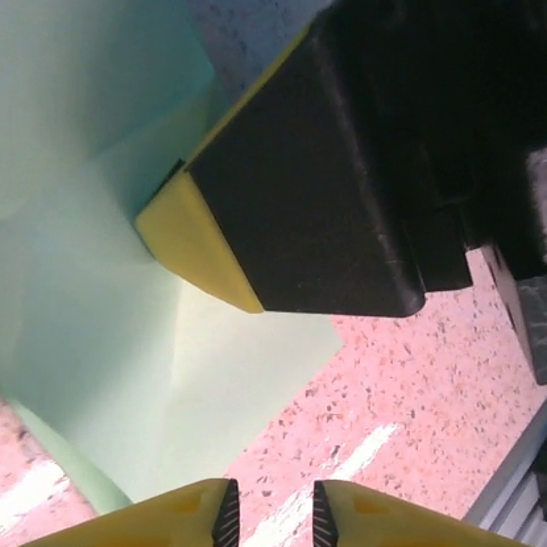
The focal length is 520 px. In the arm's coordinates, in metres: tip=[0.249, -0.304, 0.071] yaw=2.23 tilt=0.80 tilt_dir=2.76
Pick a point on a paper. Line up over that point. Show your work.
Paper: at (0, 185)
Spot straight below the gripper: (128, 424)
Offset right in the picture ≈ -0.029 m
Offset up in the picture ≈ 0.060 m
Picture right, in the arm's axes = (cos(yaw), sin(yaw)) = (cos(2.23), sin(2.23)) = (-0.612, 0.790)
Picture up, in the arm's axes = (-sin(yaw), cos(yaw)) = (-0.790, -0.612)
Move = offset right × picture right + offset up × picture up = -0.029 × (-0.612, 0.790) + 0.060 × (-0.790, -0.612) = (-0.030, -0.060) m
Target = tip + move = (0.249, -0.304) + (-0.030, -0.060) = (0.219, -0.364) m
Distance to move = √((-0.030)² + (-0.060)²) = 0.067 m
Lined up before the move (within 0.02 m)? 0.067 ≥ 0.02, so no
